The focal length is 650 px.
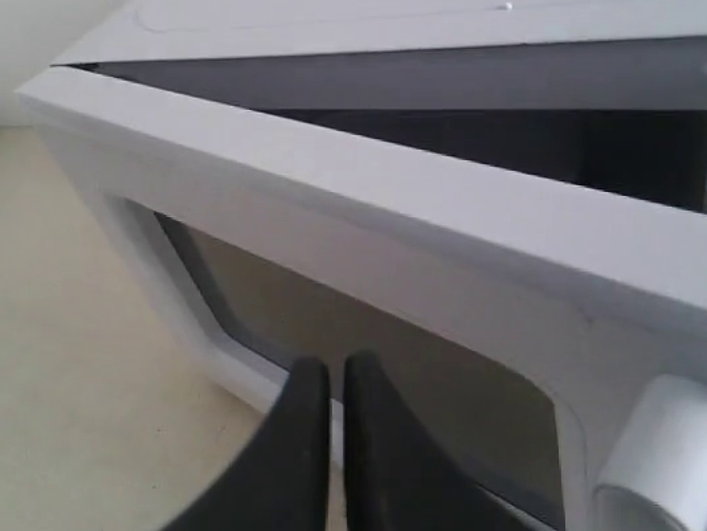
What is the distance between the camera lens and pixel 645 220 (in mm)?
156

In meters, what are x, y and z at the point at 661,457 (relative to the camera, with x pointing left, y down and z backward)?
(-0.064, 0.040, -0.141)

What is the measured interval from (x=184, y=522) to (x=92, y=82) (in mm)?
284

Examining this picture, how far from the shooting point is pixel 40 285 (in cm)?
64.6

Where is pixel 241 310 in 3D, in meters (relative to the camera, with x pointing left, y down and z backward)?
(0.066, 0.027, -0.387)

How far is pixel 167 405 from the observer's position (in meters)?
0.495

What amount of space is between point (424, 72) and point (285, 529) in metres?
0.217

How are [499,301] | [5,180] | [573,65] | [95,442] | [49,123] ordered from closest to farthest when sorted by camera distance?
[499,301]
[573,65]
[49,123]
[95,442]
[5,180]

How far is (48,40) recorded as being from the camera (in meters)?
0.788

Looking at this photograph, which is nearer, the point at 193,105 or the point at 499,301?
the point at 499,301

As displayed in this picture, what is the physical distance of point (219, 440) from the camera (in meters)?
0.464

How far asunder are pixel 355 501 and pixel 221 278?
29.6cm

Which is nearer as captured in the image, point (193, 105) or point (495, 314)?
point (495, 314)

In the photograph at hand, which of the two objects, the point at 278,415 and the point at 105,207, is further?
the point at 105,207

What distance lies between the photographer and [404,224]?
183mm

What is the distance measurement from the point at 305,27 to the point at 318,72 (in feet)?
0.101

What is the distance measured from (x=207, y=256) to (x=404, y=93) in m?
0.155

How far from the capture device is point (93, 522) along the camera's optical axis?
44.0 cm

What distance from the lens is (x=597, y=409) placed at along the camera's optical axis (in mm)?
183

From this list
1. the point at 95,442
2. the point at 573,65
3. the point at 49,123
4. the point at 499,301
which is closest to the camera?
the point at 499,301

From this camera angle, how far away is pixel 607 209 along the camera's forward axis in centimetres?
16.2

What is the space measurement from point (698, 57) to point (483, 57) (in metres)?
0.070

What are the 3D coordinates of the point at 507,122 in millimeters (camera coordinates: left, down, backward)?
(-62, -57, -260)
